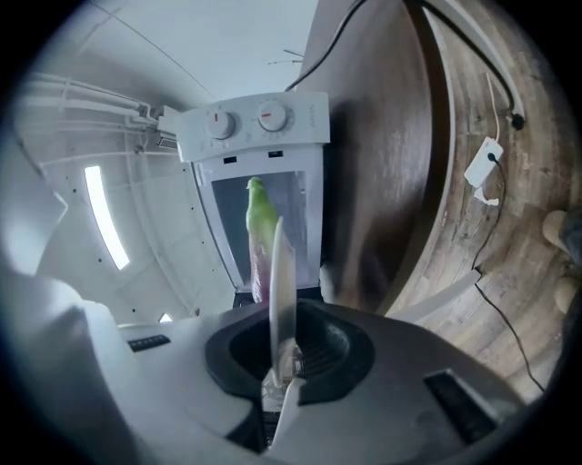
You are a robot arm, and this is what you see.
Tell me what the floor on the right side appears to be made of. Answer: Wood or wood-look planks
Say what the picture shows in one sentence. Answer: A gripper's wide-angle camera shows a green and purple eggplant-like item at its fingers, in front of a white oven-like appliance with two knobs.
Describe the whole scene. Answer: A fisheye view looks past a gripper at a white appliance with two knobs and a dark front panel, with a green and purple vegetable-shaped item in front of it. A brown surface stands to the right, and beyond it a white power strip and dark cables lie on a wood-look floor. On the left are a pale ceiling with pipes and a bright strip light.
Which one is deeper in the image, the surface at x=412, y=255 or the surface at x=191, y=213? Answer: The surface at x=191, y=213
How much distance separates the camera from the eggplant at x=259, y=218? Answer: 11.0 cm
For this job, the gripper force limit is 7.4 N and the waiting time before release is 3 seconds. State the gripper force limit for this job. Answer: 7.4 N
